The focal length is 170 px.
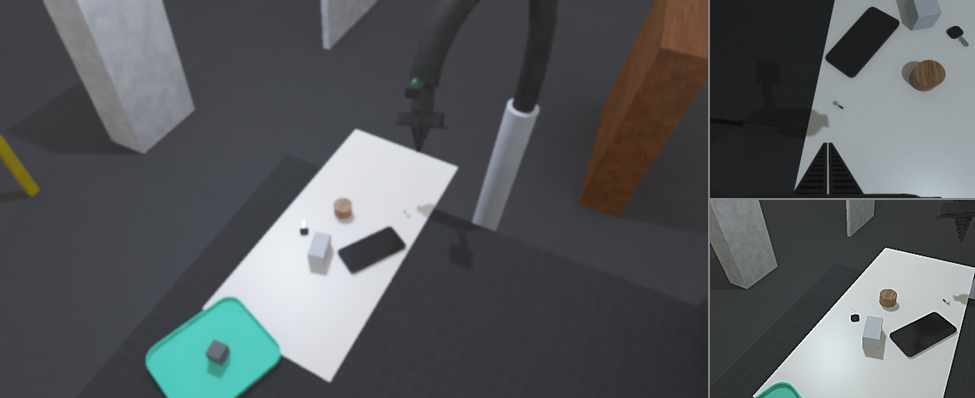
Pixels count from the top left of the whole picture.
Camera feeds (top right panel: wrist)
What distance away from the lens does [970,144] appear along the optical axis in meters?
0.270

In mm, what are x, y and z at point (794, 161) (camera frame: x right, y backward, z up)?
(-259, -883, -341)

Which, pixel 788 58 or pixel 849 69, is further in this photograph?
pixel 788 58

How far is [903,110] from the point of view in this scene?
0.289m

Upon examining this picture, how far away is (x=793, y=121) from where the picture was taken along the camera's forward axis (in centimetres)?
30.0

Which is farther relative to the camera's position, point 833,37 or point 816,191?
point 833,37

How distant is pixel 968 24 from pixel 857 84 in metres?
0.228

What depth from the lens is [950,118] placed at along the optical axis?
281mm

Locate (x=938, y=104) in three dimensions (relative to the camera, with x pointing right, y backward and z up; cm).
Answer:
(15.7, -28.8, -0.9)

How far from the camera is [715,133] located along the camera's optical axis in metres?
0.953

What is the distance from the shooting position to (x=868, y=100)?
0.978ft

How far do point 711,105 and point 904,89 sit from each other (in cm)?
37.8

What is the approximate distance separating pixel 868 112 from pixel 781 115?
0.159 m

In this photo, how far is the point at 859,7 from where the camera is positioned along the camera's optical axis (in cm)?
35.0

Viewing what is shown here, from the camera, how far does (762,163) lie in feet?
2.924

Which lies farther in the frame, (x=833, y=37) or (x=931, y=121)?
(x=833, y=37)

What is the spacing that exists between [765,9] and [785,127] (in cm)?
28.3
